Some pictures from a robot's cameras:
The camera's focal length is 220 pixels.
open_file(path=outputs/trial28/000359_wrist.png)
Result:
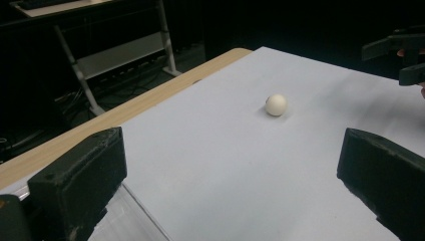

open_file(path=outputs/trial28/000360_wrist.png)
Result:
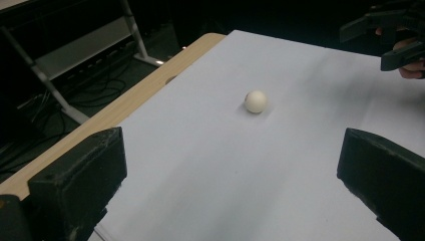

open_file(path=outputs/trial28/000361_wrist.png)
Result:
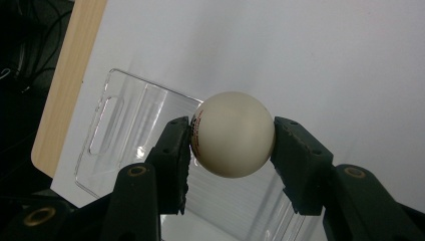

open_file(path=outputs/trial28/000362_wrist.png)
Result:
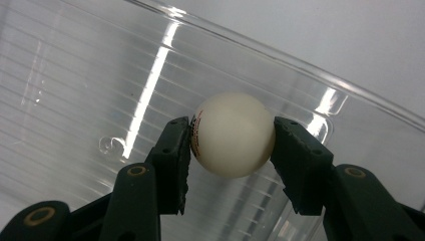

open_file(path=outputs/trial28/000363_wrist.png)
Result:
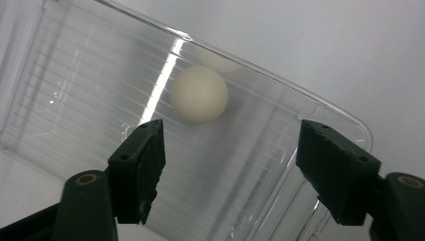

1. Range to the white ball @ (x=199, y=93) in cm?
16.0 centimeters
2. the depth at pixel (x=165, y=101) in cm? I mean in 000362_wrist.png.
14.5 centimeters
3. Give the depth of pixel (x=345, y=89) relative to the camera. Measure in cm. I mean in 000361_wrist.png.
25.6 centimeters
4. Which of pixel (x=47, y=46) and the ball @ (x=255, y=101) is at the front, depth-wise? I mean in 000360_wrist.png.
The ball @ (x=255, y=101)
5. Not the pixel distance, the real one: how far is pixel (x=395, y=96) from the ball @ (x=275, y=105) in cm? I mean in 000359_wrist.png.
26.4 centimeters
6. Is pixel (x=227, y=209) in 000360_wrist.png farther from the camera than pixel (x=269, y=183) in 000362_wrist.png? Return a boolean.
True
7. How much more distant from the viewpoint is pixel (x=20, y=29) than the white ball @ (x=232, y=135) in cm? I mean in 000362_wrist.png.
7.4 centimeters
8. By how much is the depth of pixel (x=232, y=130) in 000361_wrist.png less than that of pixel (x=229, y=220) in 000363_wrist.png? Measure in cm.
10.9 centimeters
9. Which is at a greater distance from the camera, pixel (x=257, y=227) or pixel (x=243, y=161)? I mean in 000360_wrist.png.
Pixel (x=243, y=161)
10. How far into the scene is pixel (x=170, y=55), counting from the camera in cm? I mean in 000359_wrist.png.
191.1 centimeters
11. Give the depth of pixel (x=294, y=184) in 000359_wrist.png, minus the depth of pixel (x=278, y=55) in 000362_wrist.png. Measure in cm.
16.6 centimeters
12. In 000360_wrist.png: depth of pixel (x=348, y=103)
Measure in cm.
38.9 centimeters
